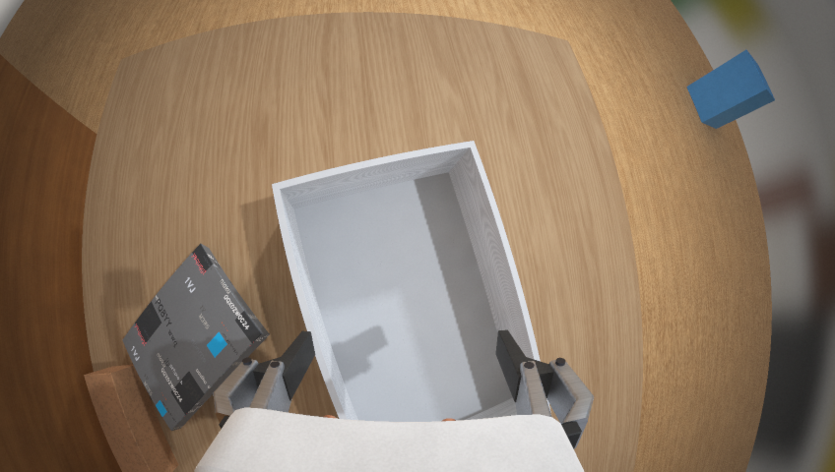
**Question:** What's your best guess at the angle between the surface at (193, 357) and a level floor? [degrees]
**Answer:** 15

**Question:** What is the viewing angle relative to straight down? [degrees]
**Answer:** 15

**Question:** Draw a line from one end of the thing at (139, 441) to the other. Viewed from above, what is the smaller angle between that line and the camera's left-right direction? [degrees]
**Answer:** 75

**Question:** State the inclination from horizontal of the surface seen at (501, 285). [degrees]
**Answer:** 90

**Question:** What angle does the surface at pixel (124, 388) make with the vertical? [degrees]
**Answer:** 0

